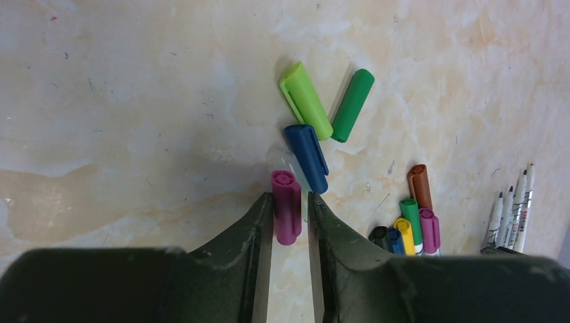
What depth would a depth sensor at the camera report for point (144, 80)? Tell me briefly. It's about 11.1 cm away.
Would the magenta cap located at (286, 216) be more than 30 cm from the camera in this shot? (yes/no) No
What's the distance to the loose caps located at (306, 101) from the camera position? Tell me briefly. I'd estimate 14.3 cm.
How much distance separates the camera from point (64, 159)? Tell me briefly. I'd say 10.2 cm.
